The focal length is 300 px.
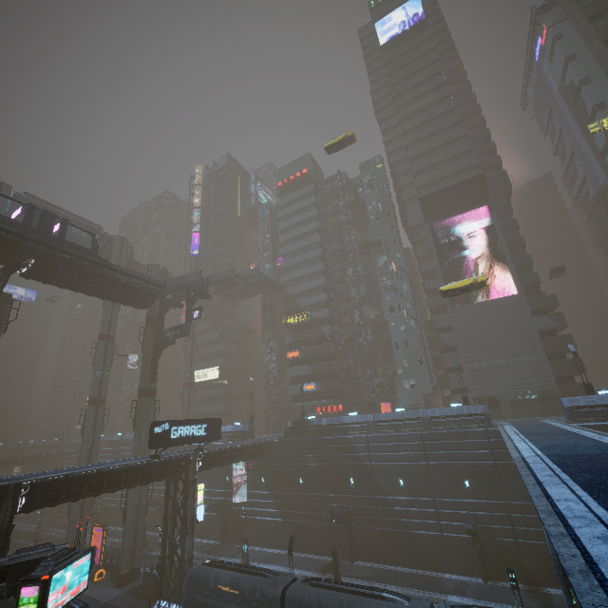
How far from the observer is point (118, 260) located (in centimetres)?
5025

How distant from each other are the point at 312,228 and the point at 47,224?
40937 mm

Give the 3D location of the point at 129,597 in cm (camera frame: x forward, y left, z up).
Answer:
(2836, 1626, -2734)

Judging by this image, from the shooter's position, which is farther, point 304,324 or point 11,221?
point 304,324

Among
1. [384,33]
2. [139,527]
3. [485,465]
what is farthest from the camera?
[384,33]

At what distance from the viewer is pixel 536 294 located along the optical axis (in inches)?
1644

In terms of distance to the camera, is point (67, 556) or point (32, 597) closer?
point (32, 597)

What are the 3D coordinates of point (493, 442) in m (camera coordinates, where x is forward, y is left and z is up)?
(28.53, -17.79, -12.97)

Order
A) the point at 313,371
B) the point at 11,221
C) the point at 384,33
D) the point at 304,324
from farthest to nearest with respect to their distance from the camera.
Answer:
1. the point at 384,33
2. the point at 304,324
3. the point at 313,371
4. the point at 11,221

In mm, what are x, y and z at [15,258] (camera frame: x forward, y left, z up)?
(26469, 25104, 3929)

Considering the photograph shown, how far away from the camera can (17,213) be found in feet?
88.5

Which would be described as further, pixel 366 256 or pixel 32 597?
pixel 366 256

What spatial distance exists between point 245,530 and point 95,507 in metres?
33.2

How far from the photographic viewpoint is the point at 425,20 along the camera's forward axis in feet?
184

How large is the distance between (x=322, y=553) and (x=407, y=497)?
11.8 m

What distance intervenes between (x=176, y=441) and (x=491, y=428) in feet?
94.3

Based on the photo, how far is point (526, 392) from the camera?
121 ft

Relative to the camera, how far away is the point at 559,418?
3195cm

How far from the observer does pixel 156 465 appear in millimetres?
25703

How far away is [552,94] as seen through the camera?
203 ft

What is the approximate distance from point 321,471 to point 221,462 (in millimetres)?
11804

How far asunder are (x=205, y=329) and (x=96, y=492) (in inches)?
1928

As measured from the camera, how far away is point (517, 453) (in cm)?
1276
